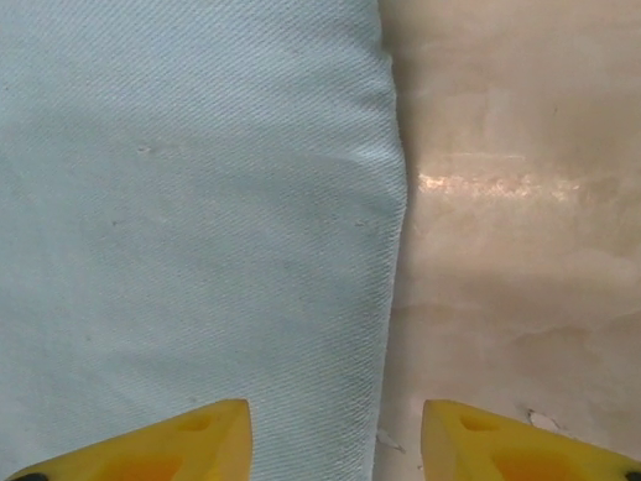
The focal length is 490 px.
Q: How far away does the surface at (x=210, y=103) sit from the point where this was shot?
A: 0.147 m
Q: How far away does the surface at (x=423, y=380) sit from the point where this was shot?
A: 0.152 m
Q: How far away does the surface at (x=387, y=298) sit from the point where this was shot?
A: 0.142 m
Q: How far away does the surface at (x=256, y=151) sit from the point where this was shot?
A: 0.148 m
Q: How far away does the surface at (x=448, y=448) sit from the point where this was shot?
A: 0.075 m
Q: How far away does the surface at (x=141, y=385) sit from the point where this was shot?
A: 0.182 m
